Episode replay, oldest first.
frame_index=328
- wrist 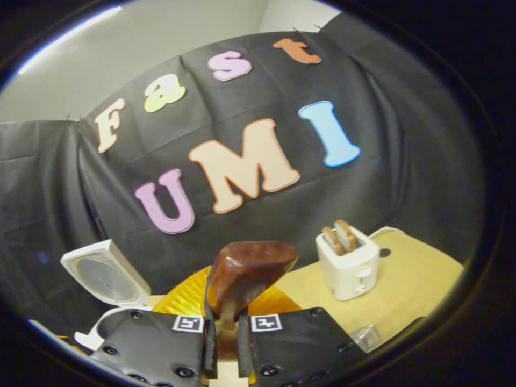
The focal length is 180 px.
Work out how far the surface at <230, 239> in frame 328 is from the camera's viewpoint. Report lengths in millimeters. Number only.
675
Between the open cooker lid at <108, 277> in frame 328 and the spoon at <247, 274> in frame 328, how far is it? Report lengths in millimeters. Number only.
439
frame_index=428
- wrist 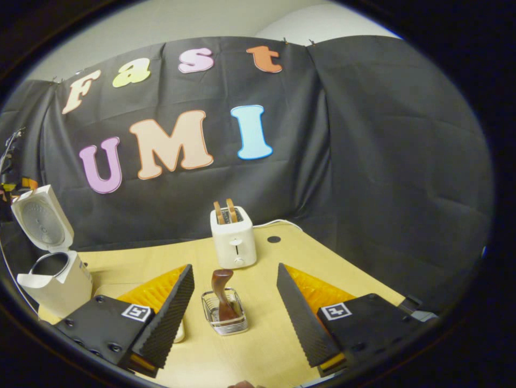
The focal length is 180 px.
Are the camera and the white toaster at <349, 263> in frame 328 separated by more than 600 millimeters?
No.
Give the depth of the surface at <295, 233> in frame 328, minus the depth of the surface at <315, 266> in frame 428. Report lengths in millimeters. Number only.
184
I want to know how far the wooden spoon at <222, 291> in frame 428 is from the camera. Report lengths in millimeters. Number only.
223
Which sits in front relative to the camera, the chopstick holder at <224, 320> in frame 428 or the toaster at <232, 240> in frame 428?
chopstick holder
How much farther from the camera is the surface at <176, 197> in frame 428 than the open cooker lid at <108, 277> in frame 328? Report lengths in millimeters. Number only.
473
